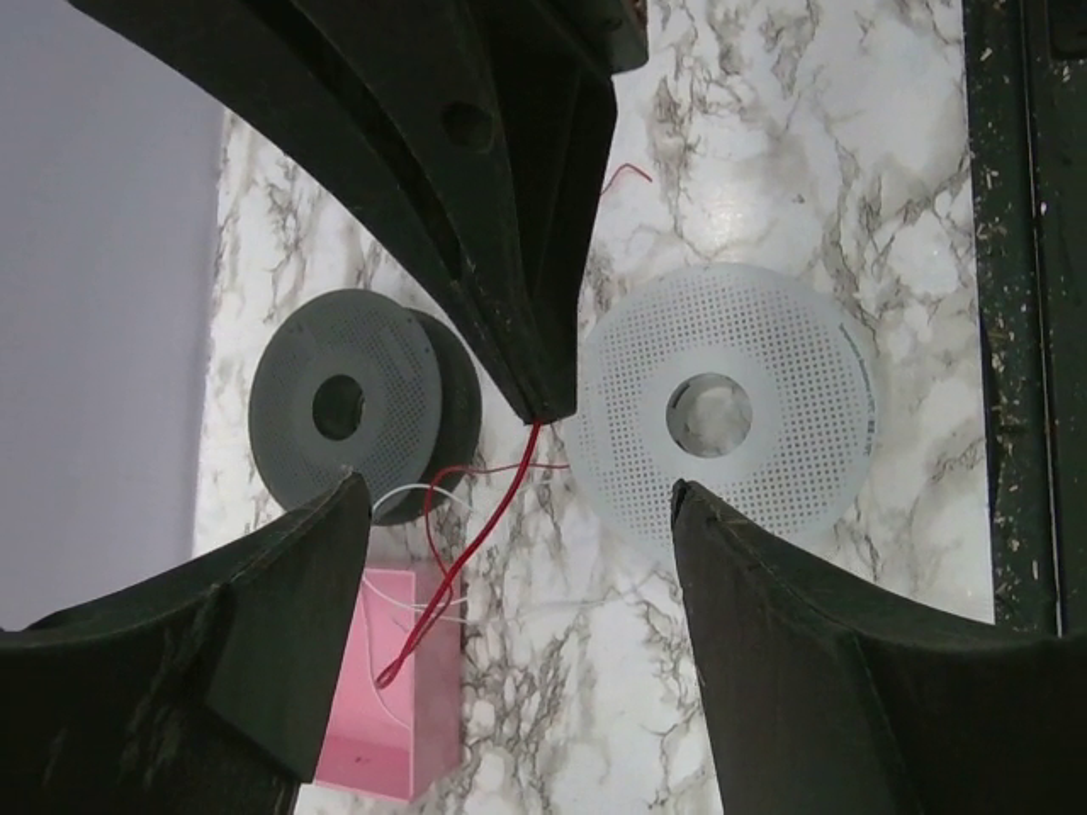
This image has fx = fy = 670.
Q: The dark grey spool: how wide? Measure in cm. Format: JSON
A: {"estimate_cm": 20.7}
Q: how far away is the pink box from the camera in this shot
Measure in cm. Format: JSON
A: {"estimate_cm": 51.6}
